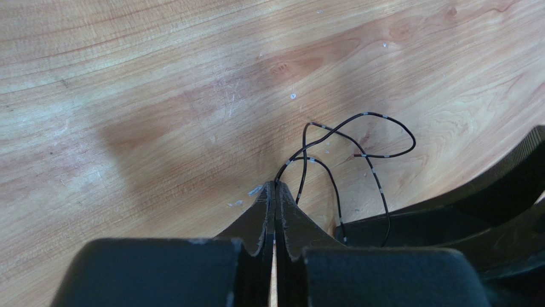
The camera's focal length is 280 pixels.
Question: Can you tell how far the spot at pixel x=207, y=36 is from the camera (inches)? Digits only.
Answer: 4.7

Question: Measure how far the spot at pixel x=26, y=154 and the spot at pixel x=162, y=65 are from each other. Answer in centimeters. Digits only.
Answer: 6.1

